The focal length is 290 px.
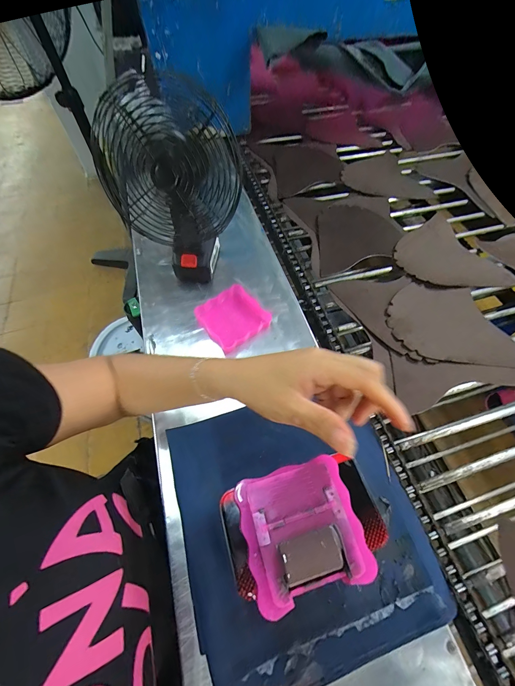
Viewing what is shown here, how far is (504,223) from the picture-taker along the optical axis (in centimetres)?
72.5

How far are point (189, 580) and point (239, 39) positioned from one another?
1167 mm

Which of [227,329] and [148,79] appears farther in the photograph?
[148,79]

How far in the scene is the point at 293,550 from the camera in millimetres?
259

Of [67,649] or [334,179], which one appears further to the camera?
[334,179]

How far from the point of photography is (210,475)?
1.334ft

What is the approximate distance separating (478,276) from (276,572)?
69.5cm

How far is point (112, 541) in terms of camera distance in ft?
0.724

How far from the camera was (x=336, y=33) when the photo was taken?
796 mm

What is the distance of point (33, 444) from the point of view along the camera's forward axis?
8.32 inches

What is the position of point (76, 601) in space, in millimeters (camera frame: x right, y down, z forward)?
(-117, 167, 186)

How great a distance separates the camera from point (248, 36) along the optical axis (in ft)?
2.532

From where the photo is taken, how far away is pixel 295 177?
2.692 feet

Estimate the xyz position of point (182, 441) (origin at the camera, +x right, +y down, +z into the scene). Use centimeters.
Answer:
(-11.0, 14.6, 42.5)

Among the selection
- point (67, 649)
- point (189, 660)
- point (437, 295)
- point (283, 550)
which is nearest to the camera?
point (67, 649)

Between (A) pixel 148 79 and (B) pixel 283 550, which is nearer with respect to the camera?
(B) pixel 283 550

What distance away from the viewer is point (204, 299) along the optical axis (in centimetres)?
55.9

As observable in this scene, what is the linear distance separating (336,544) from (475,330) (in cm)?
49.1

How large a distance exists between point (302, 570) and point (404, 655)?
201mm

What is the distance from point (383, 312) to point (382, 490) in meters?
0.325

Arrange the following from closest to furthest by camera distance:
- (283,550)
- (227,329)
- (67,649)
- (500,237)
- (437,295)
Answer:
(67,649), (283,550), (227,329), (437,295), (500,237)

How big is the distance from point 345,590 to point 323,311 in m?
0.429

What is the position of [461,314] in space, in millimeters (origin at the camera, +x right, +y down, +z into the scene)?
(397, -56, 564)
